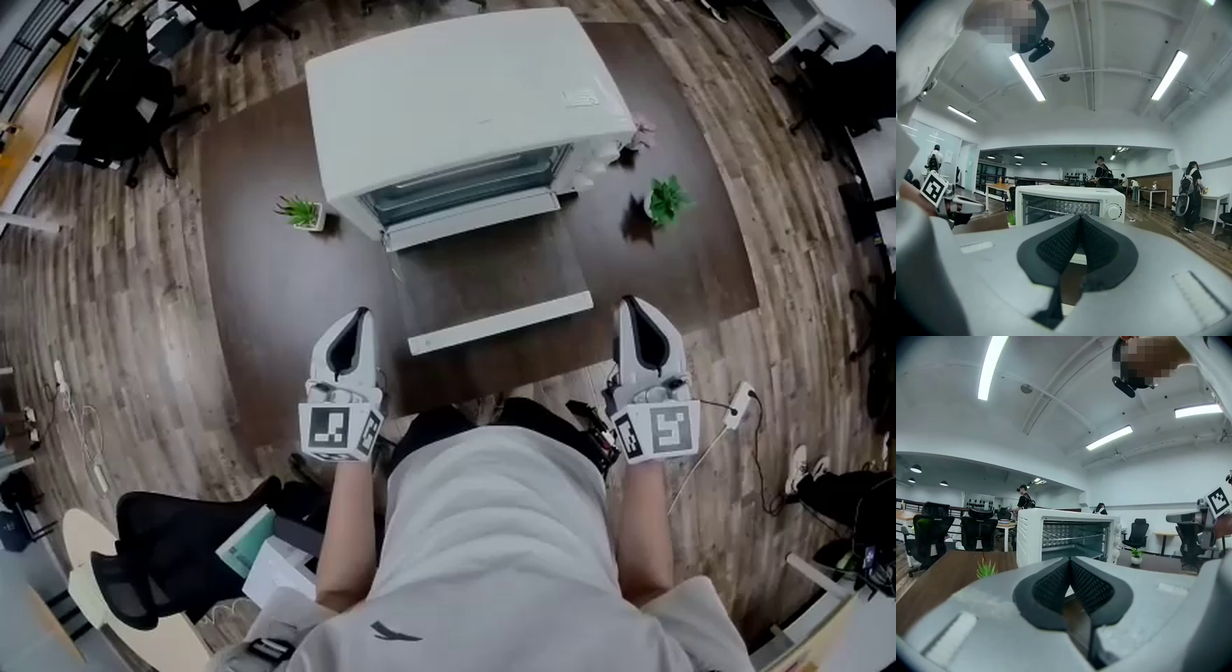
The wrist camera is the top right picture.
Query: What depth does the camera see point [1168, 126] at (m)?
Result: 1.89 m
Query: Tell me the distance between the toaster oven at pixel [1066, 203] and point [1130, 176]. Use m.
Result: 4.69 m
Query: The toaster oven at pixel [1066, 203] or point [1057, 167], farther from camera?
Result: point [1057, 167]
